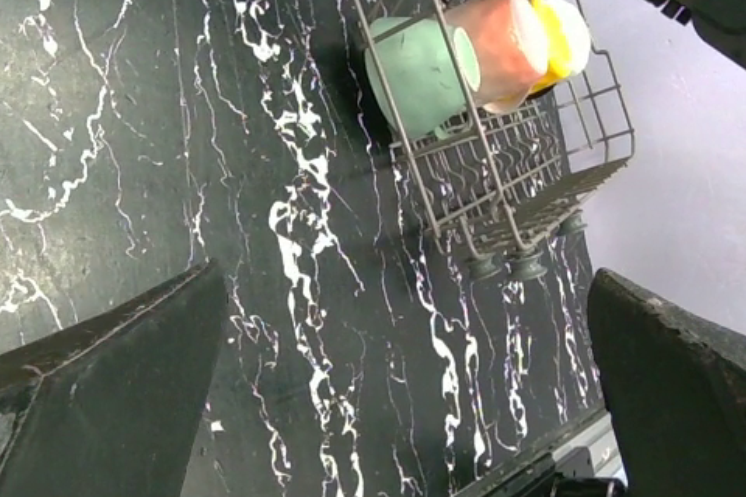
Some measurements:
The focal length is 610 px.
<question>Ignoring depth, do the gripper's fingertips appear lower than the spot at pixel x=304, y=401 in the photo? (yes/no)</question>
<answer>No.</answer>
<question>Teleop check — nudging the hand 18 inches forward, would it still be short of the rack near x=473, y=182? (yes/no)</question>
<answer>No</answer>
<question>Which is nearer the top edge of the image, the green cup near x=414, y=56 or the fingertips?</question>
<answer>The green cup near x=414, y=56 is nearer the top of the image than the fingertips.</answer>
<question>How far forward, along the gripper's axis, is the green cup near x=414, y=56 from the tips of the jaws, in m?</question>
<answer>Estimated 0.269 meters.</answer>
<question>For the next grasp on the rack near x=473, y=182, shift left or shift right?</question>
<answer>Pretty sure it's right.</answer>
